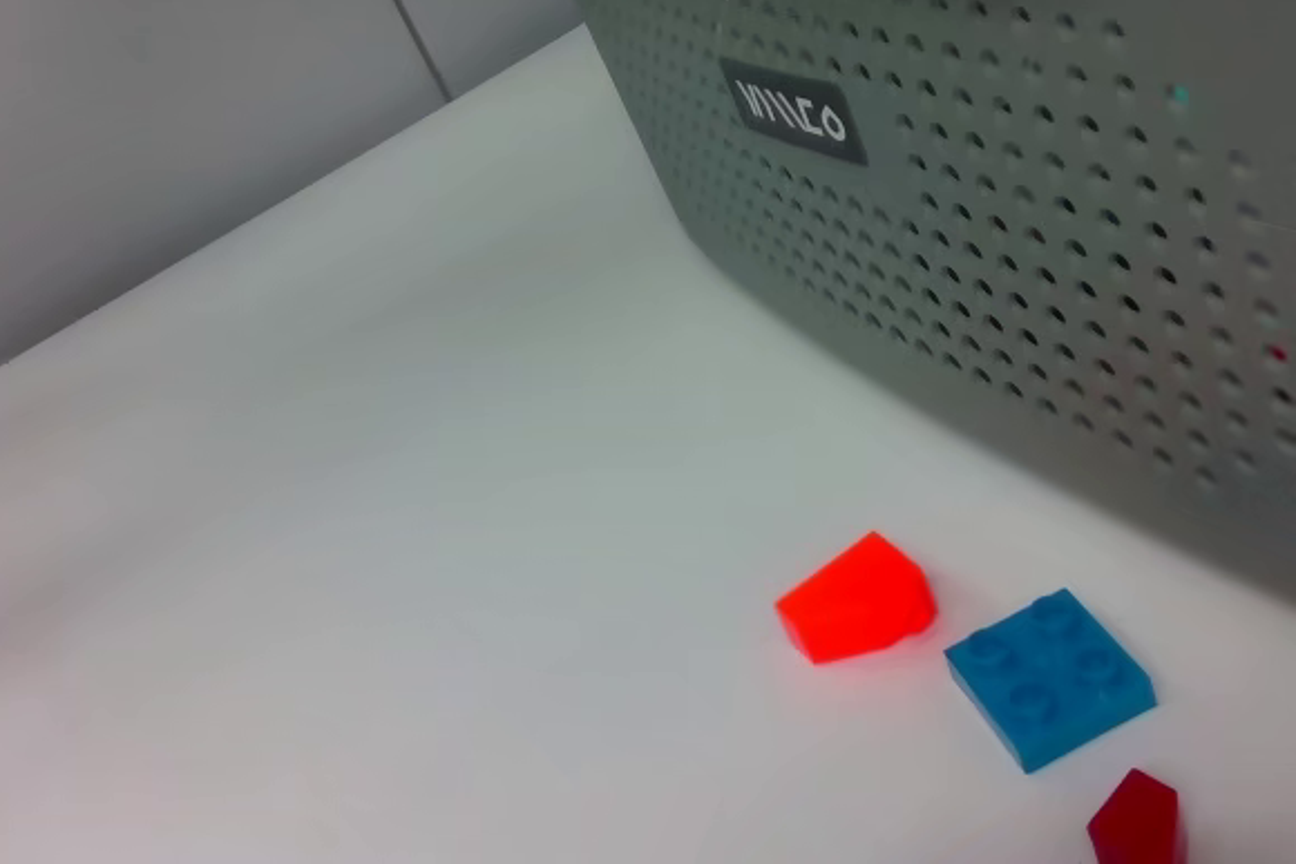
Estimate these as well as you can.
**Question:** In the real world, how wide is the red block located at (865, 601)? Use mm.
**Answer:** Probably around 23 mm.

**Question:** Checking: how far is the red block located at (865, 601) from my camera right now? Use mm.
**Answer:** Maybe 315 mm.

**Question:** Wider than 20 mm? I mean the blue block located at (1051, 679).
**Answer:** Yes

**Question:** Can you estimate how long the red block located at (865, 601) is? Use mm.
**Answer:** It's 33 mm long.

